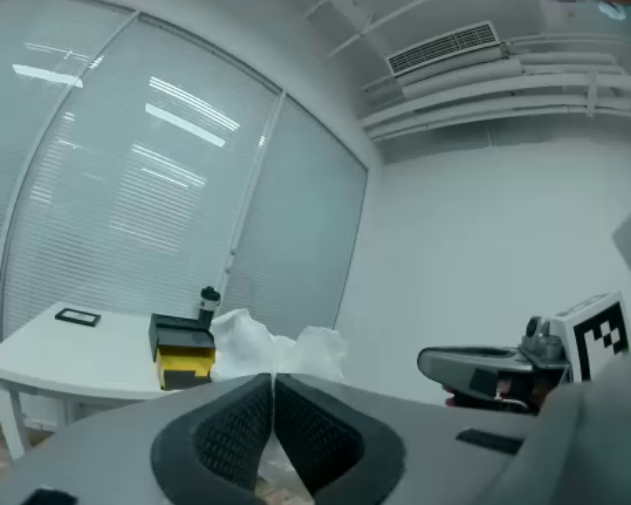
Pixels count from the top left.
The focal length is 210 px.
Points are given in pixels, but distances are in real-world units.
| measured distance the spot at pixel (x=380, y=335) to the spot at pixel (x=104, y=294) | 168 centimetres |
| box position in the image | (x=183, y=350) |
